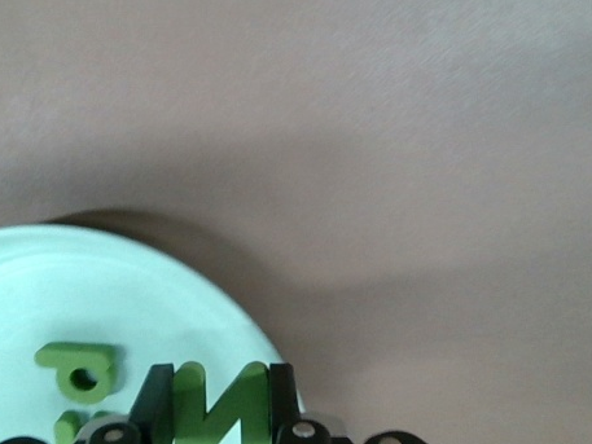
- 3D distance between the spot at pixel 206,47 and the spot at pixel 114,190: 6.9 centimetres
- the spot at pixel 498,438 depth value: 22.4 centimetres
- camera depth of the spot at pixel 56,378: 21.6 centimetres
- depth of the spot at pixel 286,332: 21.4 centimetres
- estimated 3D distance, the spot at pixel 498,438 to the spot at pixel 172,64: 20.7 centimetres
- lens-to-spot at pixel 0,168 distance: 20.0 centimetres
